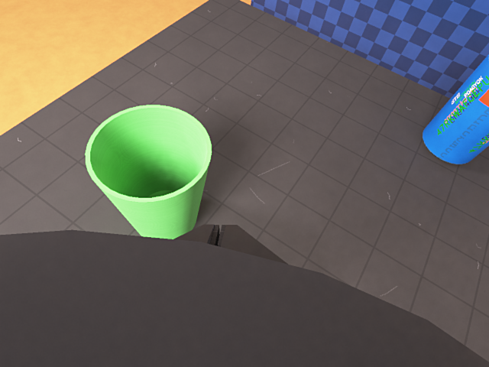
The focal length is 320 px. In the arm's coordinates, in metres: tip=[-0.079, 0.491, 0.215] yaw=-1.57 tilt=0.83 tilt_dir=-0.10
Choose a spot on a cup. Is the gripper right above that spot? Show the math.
Cup: at (152, 167)
Going straight down, the gripper lands at: (212, 315)
Offset right in the picture ~ -0.064 m
Offset up in the picture ~ 0.120 m
Picture right, in the arm's axes = (cos(yaw), sin(yaw)) = (cos(-1.57), sin(-1.57)) = (0.001, -1.000)
Picture up, in the arm's axes = (-sin(yaw), cos(yaw)) = (1.000, 0.001)
Move = offset right * picture right + offset up * picture up = -0.064 * (0.001, -1.000) + 0.120 * (1.000, 0.001) = (0.120, 0.064) m
New position = tip + move = (-0.079, 0.491) + (0.120, 0.064) = (0.041, 0.555) m
Distance to move = sqrt(0.120**2 + 0.064**2) = 0.136 m
Lined up (within 0.02 m)? 0.136 >= 0.02, so no
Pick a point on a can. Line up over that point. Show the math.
Can: at (462, 121)
Going straight down, the gripper lands at: (212, 315)
Offset right in the picture ~ 0.258 m
Offset up in the picture ~ 0.195 m
Picture right, in the arm's axes = (cos(yaw), sin(yaw)) = (cos(-1.57), sin(-1.57)) = (0.001, -1.000)
Picture up, in the arm's axes = (-sin(yaw), cos(yaw)) = (1.000, 0.001)
Move = offset right * picture right + offset up * picture up = 0.258 * (0.001, -1.000) + 0.195 * (1.000, 0.001) = (0.195, -0.258) m
New position = tip + move = (-0.079, 0.491) + (0.195, -0.258) = (0.116, 0.233) m
Distance to move = sqrt(0.195**2 + (-0.258)**2) = 0.323 m
Lined up already (within 0.02 m)? 0.323 >= 0.02, so no
